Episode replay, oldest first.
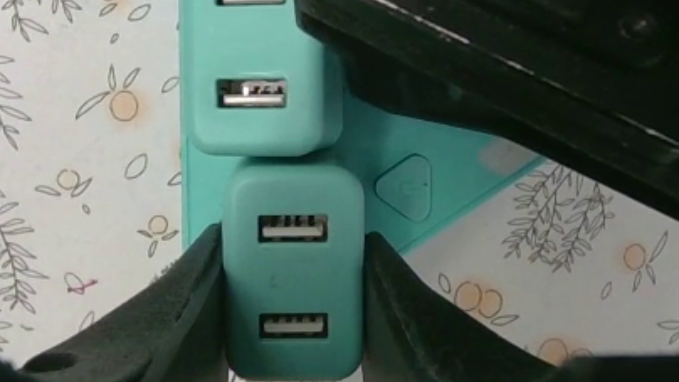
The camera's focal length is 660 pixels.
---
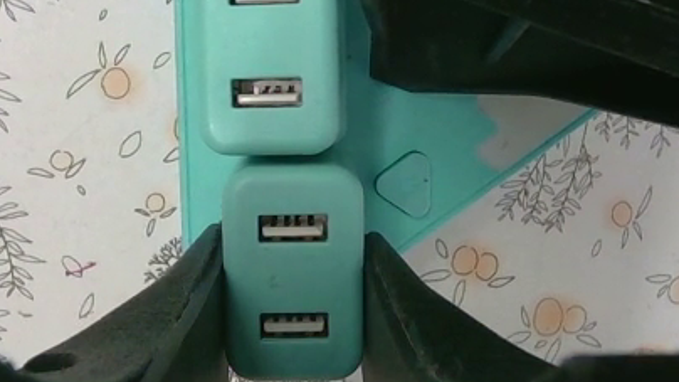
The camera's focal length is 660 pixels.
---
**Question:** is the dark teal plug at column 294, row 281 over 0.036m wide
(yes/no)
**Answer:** No

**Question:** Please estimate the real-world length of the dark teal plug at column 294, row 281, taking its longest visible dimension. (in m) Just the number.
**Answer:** 0.039

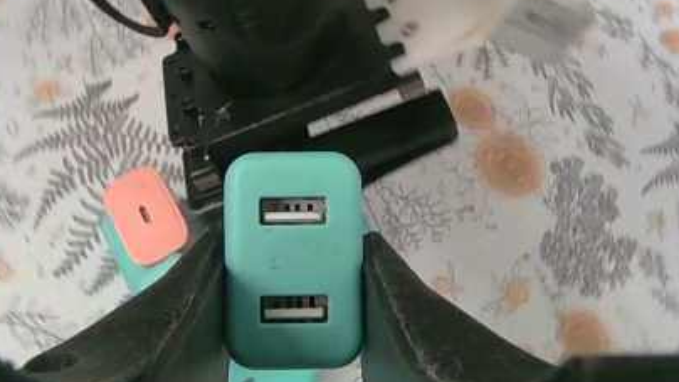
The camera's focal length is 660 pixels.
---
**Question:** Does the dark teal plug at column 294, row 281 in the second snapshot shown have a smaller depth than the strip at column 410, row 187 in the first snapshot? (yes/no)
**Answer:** Yes

